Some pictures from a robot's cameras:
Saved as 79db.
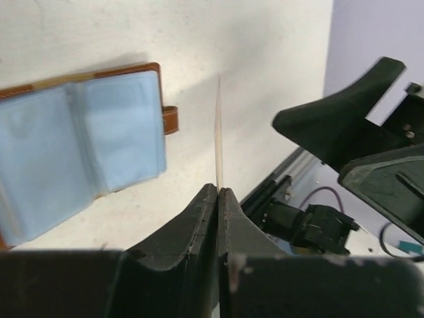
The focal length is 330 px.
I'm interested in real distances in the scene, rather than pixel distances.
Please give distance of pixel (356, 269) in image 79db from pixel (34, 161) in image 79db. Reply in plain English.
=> Straight-line distance, pixel (356, 269) in image 79db to pixel (34, 161) in image 79db: 22.8 cm.
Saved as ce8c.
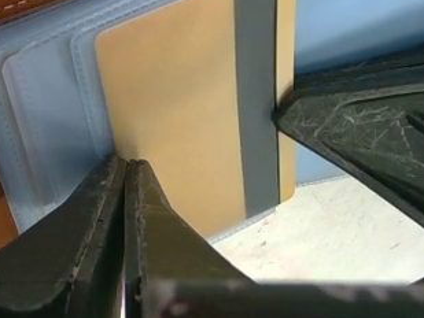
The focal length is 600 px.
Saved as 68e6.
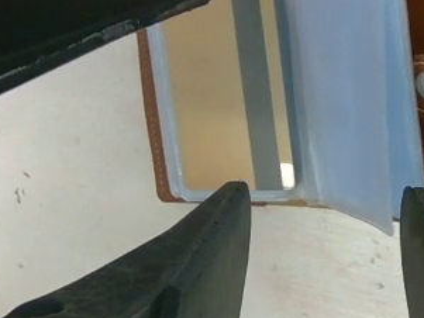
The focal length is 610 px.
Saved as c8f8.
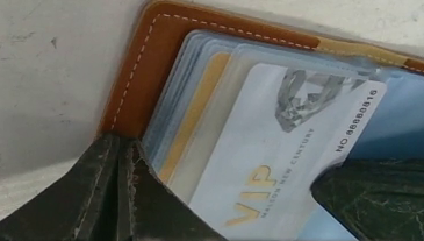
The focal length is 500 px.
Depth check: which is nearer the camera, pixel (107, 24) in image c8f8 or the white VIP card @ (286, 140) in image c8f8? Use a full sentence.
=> Between pixel (107, 24) in image c8f8 and the white VIP card @ (286, 140) in image c8f8, the lens is nearest to pixel (107, 24) in image c8f8.
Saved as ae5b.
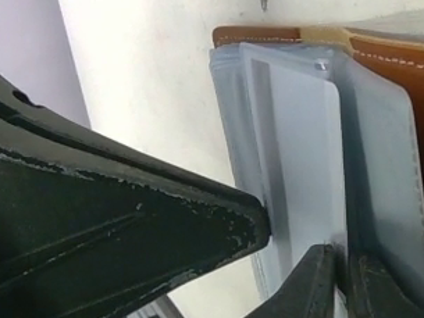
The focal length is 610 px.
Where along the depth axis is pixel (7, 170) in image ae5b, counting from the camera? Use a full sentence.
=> The range from the camera to pixel (7, 170) in image ae5b is 17.1 cm.
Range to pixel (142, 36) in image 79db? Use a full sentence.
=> Along the camera's viewing axis, pixel (142, 36) in image 79db is 27.6 cm out.
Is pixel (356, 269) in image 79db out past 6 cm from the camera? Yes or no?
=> no
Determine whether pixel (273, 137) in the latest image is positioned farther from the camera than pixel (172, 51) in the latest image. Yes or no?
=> no
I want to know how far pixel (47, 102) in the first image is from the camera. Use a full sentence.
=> Pixel (47, 102) in the first image lies at roughly 21.6 cm from the camera.
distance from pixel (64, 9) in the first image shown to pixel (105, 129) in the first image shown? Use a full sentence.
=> Pixel (64, 9) in the first image shown and pixel (105, 129) in the first image shown are 8.6 cm apart.
